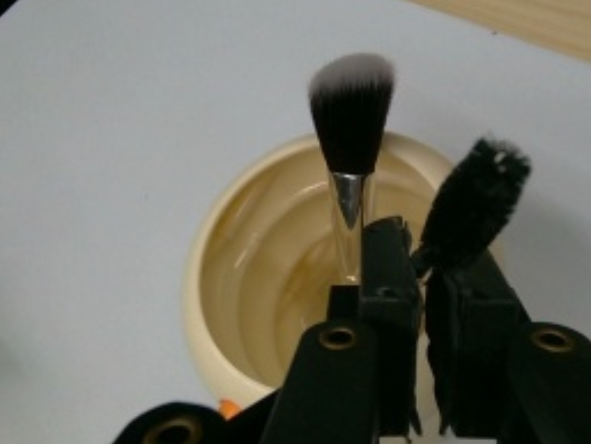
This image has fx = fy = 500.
| the point at (265,265) distance to camera | 199 millimeters |
| the pot @ (258,291) depth value | 196 millimeters |
| the powder brush @ (352,118) z-depth | 138 millimeters |
| the pot @ (258,291) / the powder brush @ (352,118) distance | 86 millimeters |
| the point at (134,198) distance from viewpoint | 319 millimeters |
| distance between the point at (343,224) and the point at (63,136) | 281 millimeters |
| the point at (343,224) depth | 162 millimeters |
